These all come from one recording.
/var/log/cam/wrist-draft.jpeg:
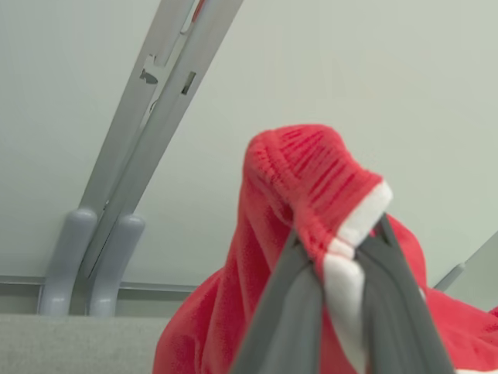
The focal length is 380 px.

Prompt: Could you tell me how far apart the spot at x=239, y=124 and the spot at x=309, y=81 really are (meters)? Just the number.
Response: 0.122

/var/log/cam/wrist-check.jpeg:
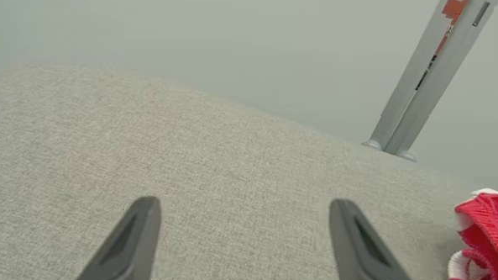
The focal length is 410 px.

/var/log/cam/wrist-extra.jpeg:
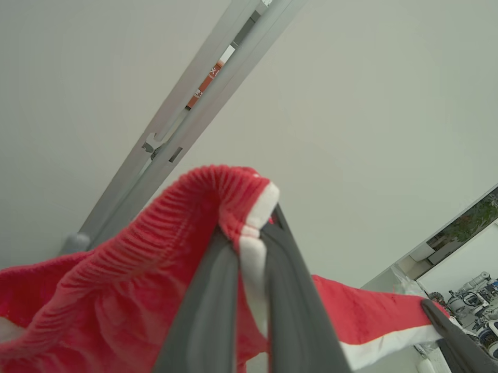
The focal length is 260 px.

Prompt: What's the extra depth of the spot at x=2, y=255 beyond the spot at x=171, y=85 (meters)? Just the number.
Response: 0.087

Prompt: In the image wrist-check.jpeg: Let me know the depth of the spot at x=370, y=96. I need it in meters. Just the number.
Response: 0.709

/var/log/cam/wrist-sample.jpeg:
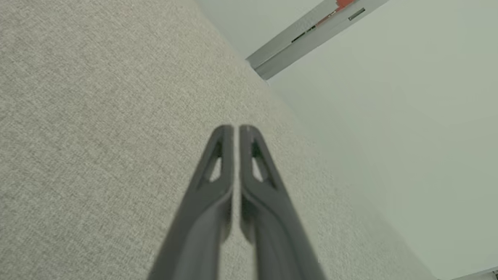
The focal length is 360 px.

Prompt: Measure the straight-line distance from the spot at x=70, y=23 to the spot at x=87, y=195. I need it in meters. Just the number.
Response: 0.124

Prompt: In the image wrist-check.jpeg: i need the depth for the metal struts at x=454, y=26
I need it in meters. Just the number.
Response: 0.645

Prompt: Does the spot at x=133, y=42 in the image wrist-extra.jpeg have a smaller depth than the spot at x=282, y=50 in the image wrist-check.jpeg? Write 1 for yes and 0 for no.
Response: 1

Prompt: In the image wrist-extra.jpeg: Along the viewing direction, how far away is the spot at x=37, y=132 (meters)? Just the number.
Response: 0.350

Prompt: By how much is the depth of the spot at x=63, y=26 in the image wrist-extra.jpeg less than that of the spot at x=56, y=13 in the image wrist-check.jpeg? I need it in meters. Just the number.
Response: 0.427

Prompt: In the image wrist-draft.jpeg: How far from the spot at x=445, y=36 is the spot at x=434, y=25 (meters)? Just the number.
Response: 0.035

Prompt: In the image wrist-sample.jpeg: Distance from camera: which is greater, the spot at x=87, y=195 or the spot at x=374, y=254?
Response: spot at x=374, y=254

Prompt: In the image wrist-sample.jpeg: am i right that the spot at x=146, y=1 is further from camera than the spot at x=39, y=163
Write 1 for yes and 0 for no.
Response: 1

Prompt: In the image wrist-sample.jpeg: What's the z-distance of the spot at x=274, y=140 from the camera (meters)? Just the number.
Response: 0.388

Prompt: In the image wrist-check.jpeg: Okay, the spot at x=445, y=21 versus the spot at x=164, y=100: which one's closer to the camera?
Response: spot at x=164, y=100

